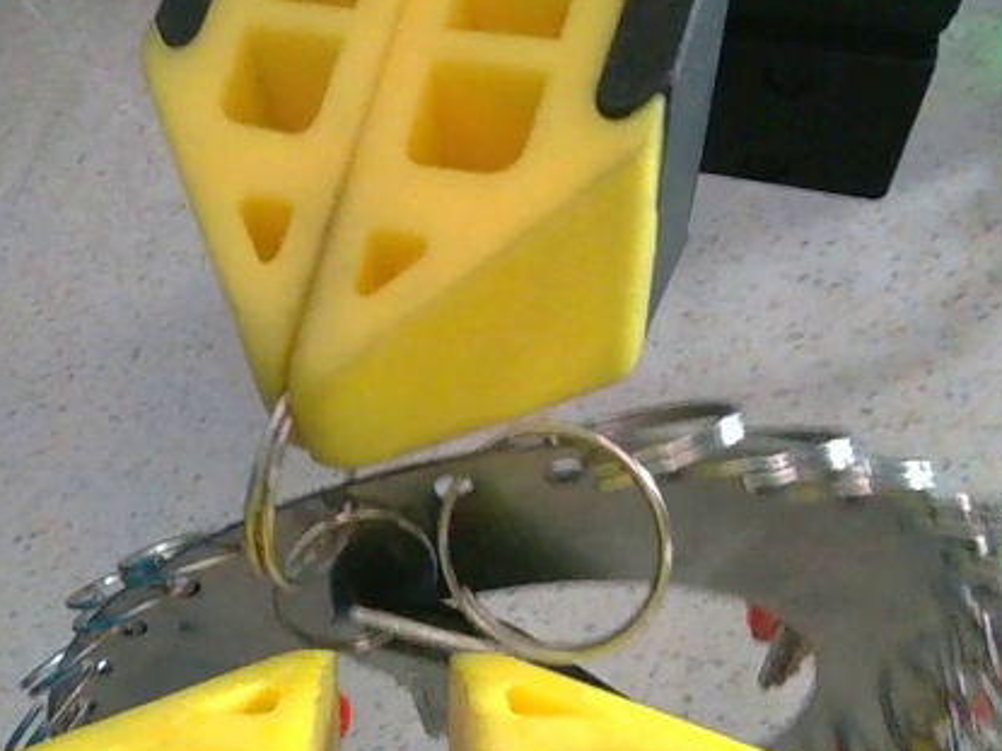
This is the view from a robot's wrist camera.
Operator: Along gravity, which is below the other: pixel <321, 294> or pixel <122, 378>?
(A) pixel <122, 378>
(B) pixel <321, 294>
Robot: A
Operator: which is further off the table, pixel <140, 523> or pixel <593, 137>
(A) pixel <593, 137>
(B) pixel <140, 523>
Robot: A
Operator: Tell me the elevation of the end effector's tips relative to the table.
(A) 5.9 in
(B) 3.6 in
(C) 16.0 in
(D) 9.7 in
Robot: D
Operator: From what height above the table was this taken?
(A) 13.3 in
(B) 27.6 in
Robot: A
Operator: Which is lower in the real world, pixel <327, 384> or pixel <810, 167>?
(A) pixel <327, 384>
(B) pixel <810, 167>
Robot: B
